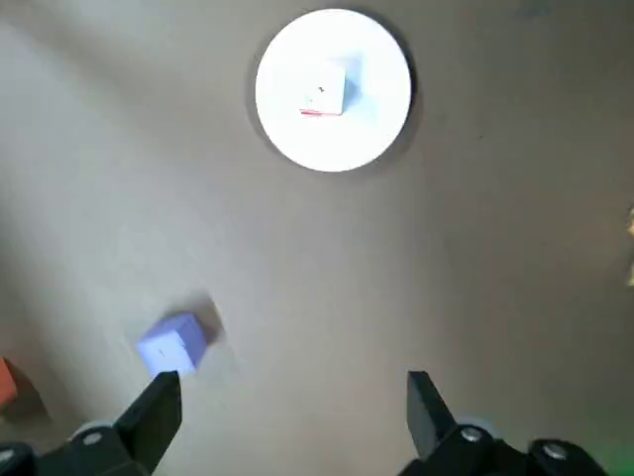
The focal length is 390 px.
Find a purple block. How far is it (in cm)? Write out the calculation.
Pixel: (172, 341)
Edges: (145, 362), (204, 329)
Size in pixels = √((204 - 145)² + (362 - 329)²) = 68 px
Actual size ≈ 8.8 cm
Depth = focal length × actual size / size in pixels = 390 × 8.8 / 68 = 50.5 cm
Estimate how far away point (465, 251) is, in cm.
51.6
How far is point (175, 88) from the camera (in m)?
0.480
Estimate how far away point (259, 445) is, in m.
0.590
